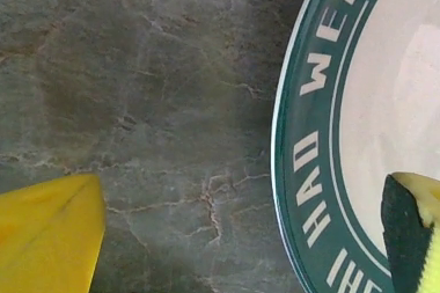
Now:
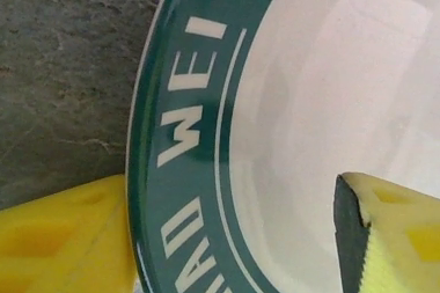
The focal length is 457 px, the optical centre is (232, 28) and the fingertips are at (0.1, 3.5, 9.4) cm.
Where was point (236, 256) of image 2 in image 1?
[336, 190]
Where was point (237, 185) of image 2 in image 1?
[343, 131]
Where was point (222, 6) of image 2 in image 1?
out of view
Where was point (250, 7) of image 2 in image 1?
out of view
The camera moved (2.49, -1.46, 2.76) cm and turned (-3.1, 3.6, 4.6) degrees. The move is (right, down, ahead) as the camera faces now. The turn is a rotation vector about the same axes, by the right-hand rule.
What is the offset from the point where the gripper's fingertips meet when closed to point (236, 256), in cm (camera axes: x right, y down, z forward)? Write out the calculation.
In image 1: (336, 190)
Lens distortion: small
With the camera's turn undone = (336, 190) rotated by (3.1, -3.6, -4.6) degrees = (316, 153)
Disparity in y = 153 - 256 = -103 px
Pixels from centre = 153 - 28 = 125 px
Depth = (focal length * move down - pixels from centre * move ahead) / disparity = (457 * (-1.46) - 125 * 2.76) / (-103) = (-667.22 - 345) / (-103) = -1012.22 / (-103) = 9.8 cm
Right of the camera = (x - centre x) * depth / focal length = (236 - 232) * 9.8 / 457 = 0.1 cm
Down from the camera = (y - centre y) * depth / focal length = (256 - 28) * 9.8 / 457 = 4.9 cm
From the fingertips = (right, down, depth) - fingertips = (0.1, 4.9, 9.8) - (0.1, 3.5, 9.4) = (0.0, 1.4, 0.4) cm
Is that point where the fingertips would close? maybe
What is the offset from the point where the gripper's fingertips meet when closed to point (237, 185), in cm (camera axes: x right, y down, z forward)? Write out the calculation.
In image 1: (343, 131)
Lens distortion: small
With the camera's turn undone = (343, 131) rotated by (3.1, -3.6, -4.6) degrees = (319, 96)
Disparity in y = 96 - 185 = -89 px
Pixels from centre = 96 - 28 = 68 px
Depth = (focal length * move down - pixels from centre * move ahead) / disparity = (457 * (-1.46) - 68 * 2.76) / (-89) = (-667.22 - 187.68) / (-89) = -854.9 / (-89) = 9.6 cm
Right of the camera = (x - centre x) * depth / focal length = (237 - 232) * 9.6 / 457 = 0.1 cm
Down from the camera = (y - centre y) * depth / focal length = (185 - 28) * 9.6 / 457 = 3.3 cm
From the fingertips = (right, down, depth) - fingertips = (0.1, 3.3, 9.6) - (0.1, 3.5, 9.4) = (0.0, -0.2, 0.2) cm
Is that point where the fingertips would close? yes
